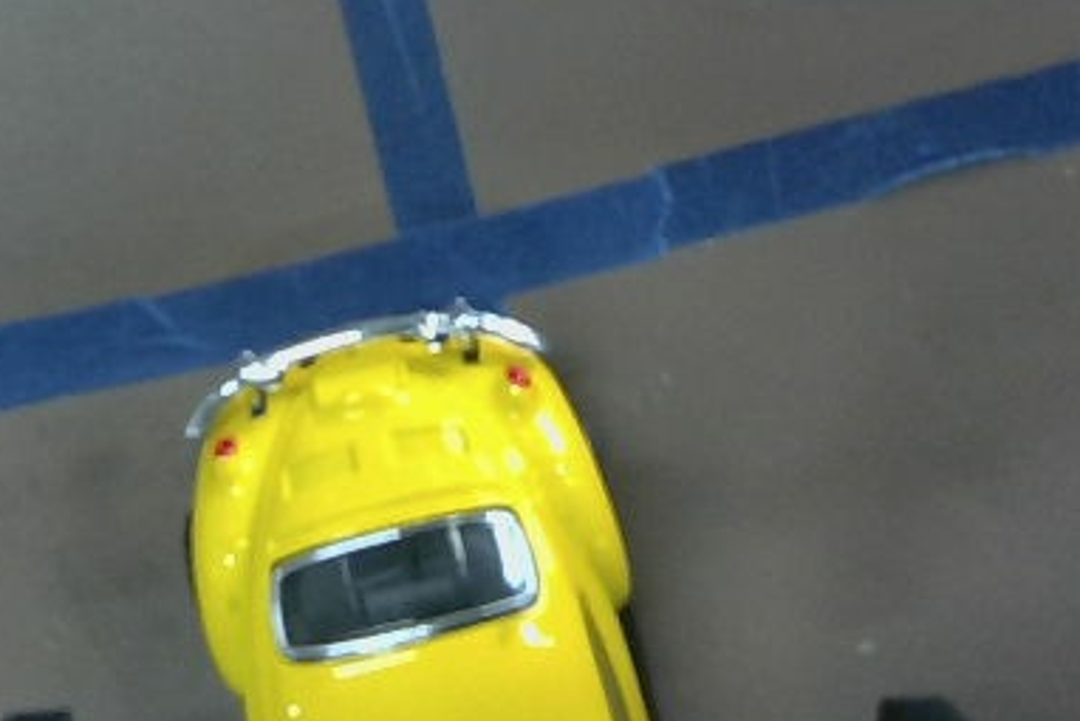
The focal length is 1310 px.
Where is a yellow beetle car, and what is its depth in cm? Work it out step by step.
Location: (411, 558)
Edges: (245, 702), (621, 611)
Apparent size = sqrt((621 - 245)^2 + (702 - 611)^2) = 387 px
Real size: about 4.1 cm
Depth = focal length * real size / apparent size = 1310 * 4.1 / 387 = 13.9 cm
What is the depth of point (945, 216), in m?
0.154
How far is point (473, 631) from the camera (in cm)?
12.8
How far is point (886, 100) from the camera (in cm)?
15.3
